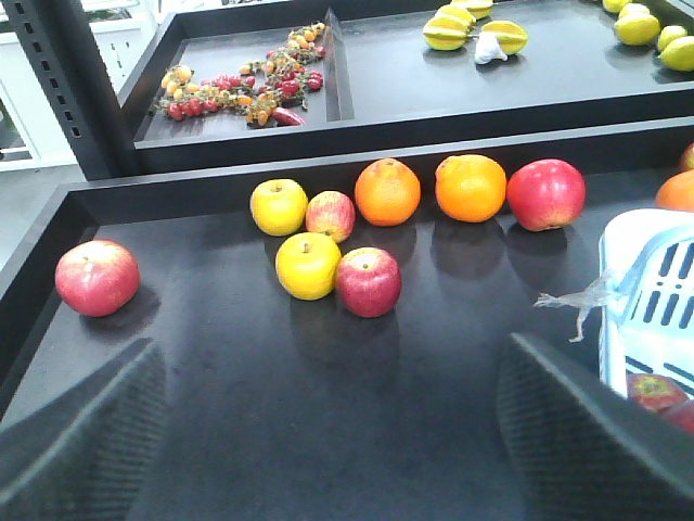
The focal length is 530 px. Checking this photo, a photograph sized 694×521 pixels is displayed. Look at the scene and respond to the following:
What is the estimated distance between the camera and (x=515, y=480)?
0.102 meters

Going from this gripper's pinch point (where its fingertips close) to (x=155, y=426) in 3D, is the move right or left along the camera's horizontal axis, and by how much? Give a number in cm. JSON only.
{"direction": "left", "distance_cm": 3.4}

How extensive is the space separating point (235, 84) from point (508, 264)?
713mm

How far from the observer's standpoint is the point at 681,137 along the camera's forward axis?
0.766 metres

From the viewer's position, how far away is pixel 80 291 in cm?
62.4

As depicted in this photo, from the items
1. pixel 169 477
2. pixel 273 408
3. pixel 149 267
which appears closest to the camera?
pixel 169 477

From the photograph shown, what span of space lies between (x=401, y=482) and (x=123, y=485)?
0.436m

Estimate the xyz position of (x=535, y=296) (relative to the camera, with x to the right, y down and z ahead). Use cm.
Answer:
(23.5, 7.0, 63.0)

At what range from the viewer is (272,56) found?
121.3 cm

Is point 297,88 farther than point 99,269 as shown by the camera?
Yes

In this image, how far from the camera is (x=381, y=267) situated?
0.599m

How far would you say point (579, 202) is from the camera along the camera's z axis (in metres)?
0.667

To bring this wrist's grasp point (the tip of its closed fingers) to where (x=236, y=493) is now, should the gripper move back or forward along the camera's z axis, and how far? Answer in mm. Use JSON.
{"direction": "forward", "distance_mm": 362}

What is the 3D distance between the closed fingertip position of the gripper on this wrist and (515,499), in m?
0.414

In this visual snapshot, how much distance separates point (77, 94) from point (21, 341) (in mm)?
330

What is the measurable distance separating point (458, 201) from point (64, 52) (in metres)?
0.549

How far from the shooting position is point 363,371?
56.9 cm

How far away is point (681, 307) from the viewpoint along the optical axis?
1.763ft

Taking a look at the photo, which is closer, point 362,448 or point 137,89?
point 362,448

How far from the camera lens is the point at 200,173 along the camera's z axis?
78.8cm

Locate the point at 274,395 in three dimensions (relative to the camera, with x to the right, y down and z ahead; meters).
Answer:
(-0.061, 0.164, 0.556)

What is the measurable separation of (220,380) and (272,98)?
642 mm

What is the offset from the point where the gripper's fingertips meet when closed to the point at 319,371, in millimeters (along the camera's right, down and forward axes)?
(-16, 114, 454)

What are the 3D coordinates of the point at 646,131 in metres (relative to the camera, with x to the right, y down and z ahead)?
(0.438, -0.147, 0.758)

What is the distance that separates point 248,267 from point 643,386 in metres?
0.465

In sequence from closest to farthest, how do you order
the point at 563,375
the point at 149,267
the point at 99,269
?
the point at 563,375 → the point at 99,269 → the point at 149,267

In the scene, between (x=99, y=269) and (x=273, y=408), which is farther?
(x=99, y=269)
